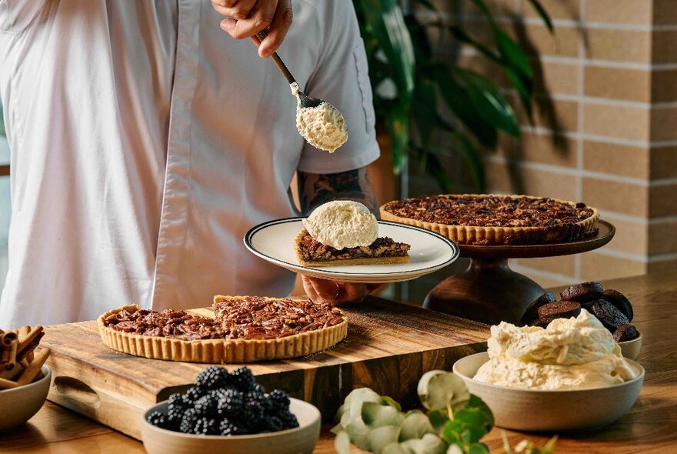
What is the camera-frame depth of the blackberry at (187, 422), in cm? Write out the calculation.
Opposite edges: (192, 408), (185, 433)
True span across the line of sight ≈ 2.1 cm
Span in pixels = √((192 − 185)² + (433 − 408)²) = 26 px
Focal length ≈ 1790 px
Distance = focal length × true span ÷ span in pixels = 1790 × 2.1 ÷ 26 = 144.6 cm
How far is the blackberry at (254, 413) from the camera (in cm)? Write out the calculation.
Opposite edges: (254, 401), (255, 428)
True span across the line of sight ≈ 2.3 cm
Span in pixels = √((255 − 254)² + (428 − 401)²) = 27 px
Distance = focal length × true span ÷ span in pixels = 1790 × 2.3 ÷ 27 = 152.5 cm
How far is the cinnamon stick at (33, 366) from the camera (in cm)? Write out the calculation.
Opposite edges: (48, 348), (21, 385)
True span across the line of sight ≈ 4.2 cm
Span in pixels = √((48 − 21)² + (385 − 348)²) = 46 px
Distance = focal length × true span ÷ span in pixels = 1790 × 4.2 ÷ 46 = 163.4 cm
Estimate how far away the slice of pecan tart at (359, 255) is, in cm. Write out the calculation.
Opposite edges: (293, 246), (409, 258)
True span across the line of sight ≈ 12.5 cm
Span in pixels = √((409 − 293)² + (258 − 246)²) = 117 px
Distance = focal length × true span ÷ span in pixels = 1790 × 12.5 ÷ 117 = 191.2 cm
